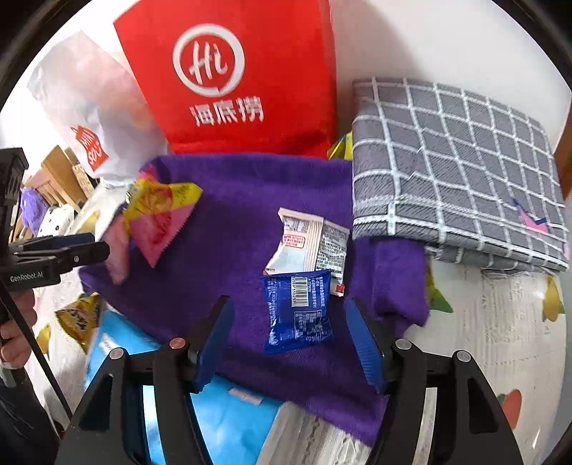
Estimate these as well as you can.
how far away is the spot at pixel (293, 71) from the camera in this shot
The camera depth at the spot at pixel (293, 71) is 14.8 centimeters.

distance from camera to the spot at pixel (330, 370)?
Seen from the camera, the spot at pixel (330, 370) lies at a depth of 13.6 centimeters.

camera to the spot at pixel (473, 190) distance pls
The spot at pixel (473, 190) is at a depth of 14.7 centimeters.

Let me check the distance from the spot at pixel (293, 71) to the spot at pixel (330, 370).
The vector from the spot at pixel (293, 71) to the spot at pixel (330, 370) has a length of 24.0 centimeters.

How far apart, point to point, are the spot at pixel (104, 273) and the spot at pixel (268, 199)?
Measured in 3D, the distance from the spot at pixel (104, 273) to the spot at pixel (268, 199) is 20.0 centimeters.

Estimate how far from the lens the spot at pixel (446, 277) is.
The range from the camera to the spot at pixel (446, 277) is 16.1 centimeters.

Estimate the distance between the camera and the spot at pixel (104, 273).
From the look of it, the spot at pixel (104, 273) is 17.0 centimeters from the camera.

